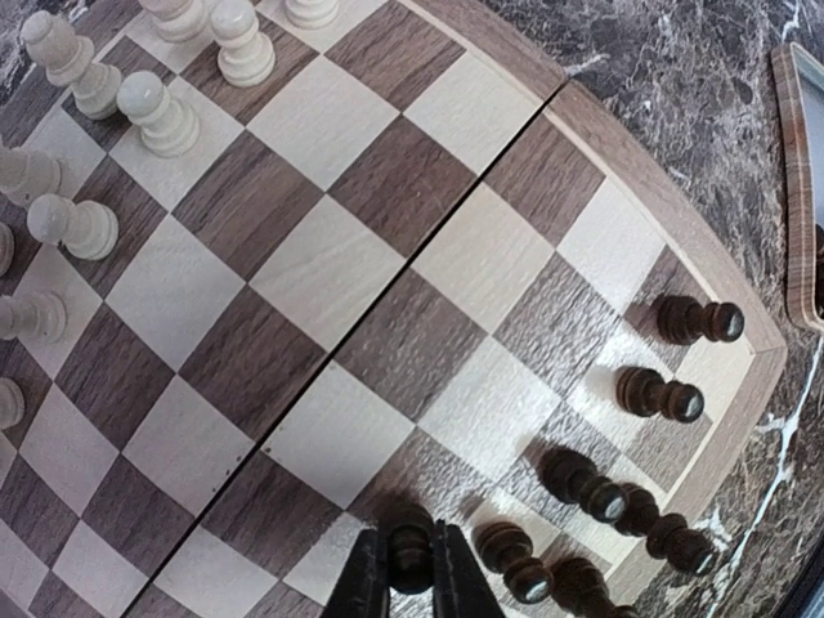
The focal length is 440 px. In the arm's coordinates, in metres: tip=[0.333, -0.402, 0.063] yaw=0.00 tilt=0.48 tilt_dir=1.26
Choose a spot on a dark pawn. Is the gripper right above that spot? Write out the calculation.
Dark pawn: pixel (505, 546)
Going straight down, the gripper lands at: (411, 545)
Gap right in the image ≈ 0.027 m
Gap up in the image ≈ -0.010 m
Image right, in the arm's axes = (cos(yaw), sin(yaw)) = (cos(0.00), sin(0.00)) = (1.000, 0.000)
Image up, in the arm's axes = (-sin(yaw), cos(yaw)) = (0.000, 1.000)
Move = gap right × image right + gap up × image up = 0.027 × (1.000, 0.000) + (-0.010) × (0.000, 1.000) = (0.027, -0.010) m
Target = tip + move = (0.333, -0.402) + (0.027, -0.010) = (0.360, -0.412) m
Distance to move = √(0.027² + (-0.010)²) = 0.029 m
Lined up (within 0.02 m)? 0.029 ≥ 0.02, so no
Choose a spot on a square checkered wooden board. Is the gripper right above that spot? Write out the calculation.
Square checkered wooden board: pixel (388, 289)
Going straight down, the gripper lands at: (411, 545)
Gap right in the image ≈ -0.002 m
Gap up in the image ≈ 0.060 m
Image right, in the arm's axes = (cos(yaw), sin(yaw)) = (cos(0.00), sin(0.00)) = (1.000, 0.000)
Image up, in the arm's axes = (-sin(yaw), cos(yaw)) = (0.000, 1.000)
Move = gap right × image right + gap up × image up = -0.002 × (1.000, 0.000) + 0.060 × (0.000, 1.000) = (-0.002, 0.060) m
Target = tip + move = (0.333, -0.402) + (-0.002, 0.060) = (0.331, -0.342) m
Distance to move = √((-0.002)² + 0.060²) = 0.060 m
Lined up (within 0.02 m)? 0.060 ≥ 0.02, so no
